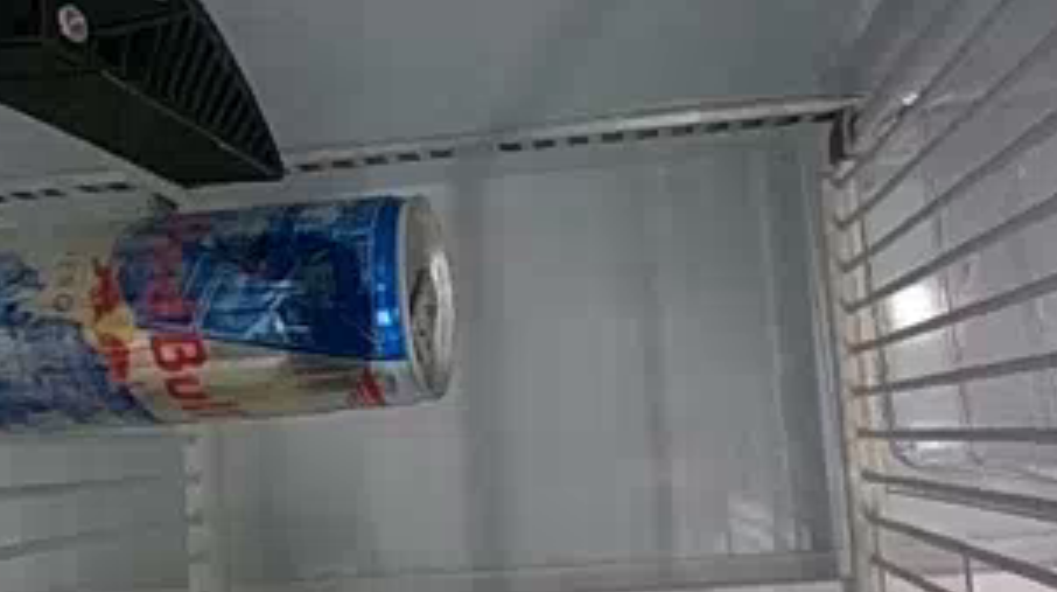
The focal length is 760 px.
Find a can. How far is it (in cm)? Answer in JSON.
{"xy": [264, 310], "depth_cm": 16.9}
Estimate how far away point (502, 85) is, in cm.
26.5
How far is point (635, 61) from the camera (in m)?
0.254
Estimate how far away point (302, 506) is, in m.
0.346
